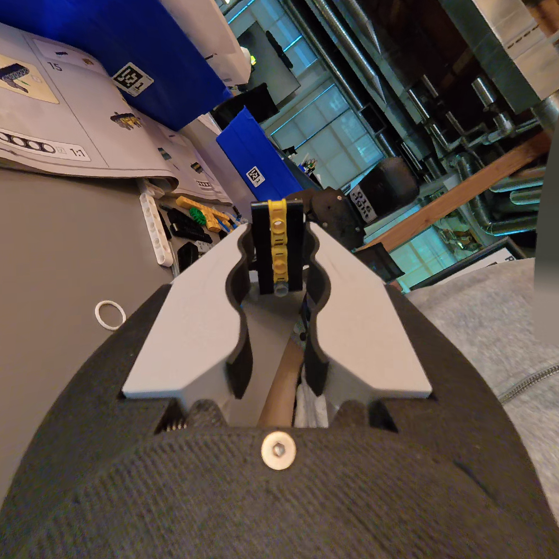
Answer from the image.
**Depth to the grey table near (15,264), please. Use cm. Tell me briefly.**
12.1 cm, roughly.

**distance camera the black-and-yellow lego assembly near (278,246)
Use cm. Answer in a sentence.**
It's about 14.1 cm away.

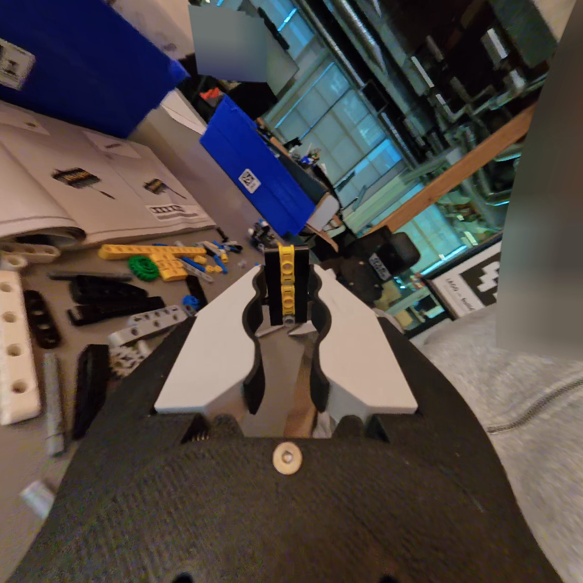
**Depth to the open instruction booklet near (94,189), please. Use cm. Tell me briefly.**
19.3 cm, roughly.

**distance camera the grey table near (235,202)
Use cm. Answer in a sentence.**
It's about 45.7 cm away.

